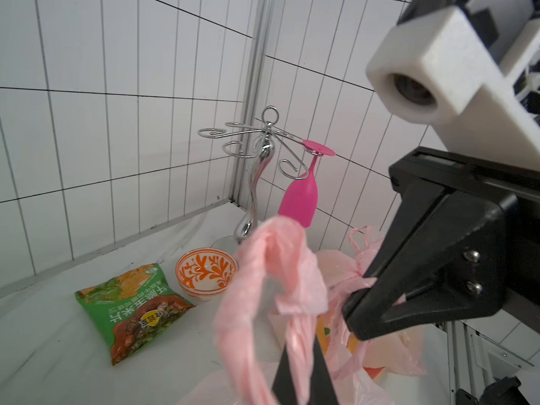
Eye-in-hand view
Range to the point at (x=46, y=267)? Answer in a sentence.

The point at (x=46, y=267) appears at a camera distance of 0.520 metres.

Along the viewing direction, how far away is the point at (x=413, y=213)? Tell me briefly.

The depth at the point at (x=413, y=213) is 0.124 metres.

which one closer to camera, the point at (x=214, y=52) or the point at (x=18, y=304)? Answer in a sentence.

Comparing the point at (x=214, y=52) and the point at (x=18, y=304), the smaller distance from the camera belongs to the point at (x=18, y=304).

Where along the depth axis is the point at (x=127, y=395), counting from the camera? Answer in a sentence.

As far as I can tell, the point at (x=127, y=395) is 0.360 metres from the camera.

